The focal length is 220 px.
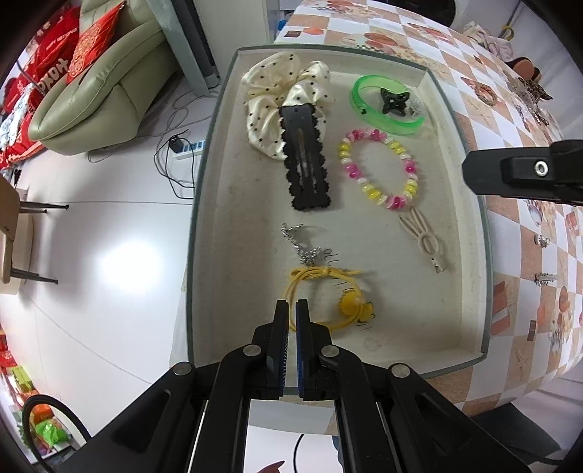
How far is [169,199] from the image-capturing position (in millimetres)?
775

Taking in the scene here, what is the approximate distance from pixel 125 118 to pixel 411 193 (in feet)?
3.127

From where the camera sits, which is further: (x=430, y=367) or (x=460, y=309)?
(x=460, y=309)

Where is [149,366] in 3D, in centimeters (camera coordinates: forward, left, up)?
(68.5, 59.2, -48.3)

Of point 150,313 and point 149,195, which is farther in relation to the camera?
point 149,195

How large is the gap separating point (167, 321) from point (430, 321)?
836 mm

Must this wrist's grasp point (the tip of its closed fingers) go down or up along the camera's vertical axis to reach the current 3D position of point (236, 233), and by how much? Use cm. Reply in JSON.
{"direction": "up", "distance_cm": 4.6}

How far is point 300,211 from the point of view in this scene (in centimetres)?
15.8

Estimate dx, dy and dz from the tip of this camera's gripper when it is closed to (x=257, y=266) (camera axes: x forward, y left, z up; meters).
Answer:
(0.022, 0.025, 0.022)

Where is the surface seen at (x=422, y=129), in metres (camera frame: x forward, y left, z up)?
(0.174, -0.127, 0.119)

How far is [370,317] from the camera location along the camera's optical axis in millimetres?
141

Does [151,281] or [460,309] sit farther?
[151,281]

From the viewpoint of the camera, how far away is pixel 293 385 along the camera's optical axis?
0.123m

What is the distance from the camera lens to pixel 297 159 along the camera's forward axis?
15.2 cm

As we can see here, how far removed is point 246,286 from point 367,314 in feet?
0.274

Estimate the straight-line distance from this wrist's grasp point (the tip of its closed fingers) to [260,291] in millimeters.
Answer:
30

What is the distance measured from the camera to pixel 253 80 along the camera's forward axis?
135 millimetres

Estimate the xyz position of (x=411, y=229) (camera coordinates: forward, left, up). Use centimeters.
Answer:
(15.6, -9.1, 1.5)

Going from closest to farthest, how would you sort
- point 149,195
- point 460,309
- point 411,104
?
point 460,309 → point 411,104 → point 149,195

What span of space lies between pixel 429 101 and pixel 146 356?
1086 millimetres

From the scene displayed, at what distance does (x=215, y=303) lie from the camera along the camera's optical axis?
14.8 cm

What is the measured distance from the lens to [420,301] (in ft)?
0.487

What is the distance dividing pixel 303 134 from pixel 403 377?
0.157m

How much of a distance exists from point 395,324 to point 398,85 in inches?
9.09

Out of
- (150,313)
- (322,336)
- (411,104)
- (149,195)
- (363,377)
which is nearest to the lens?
(363,377)

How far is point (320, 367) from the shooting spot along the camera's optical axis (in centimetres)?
7.4

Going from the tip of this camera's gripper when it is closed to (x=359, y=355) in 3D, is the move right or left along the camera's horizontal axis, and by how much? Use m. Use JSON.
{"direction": "right", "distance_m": 0.047}
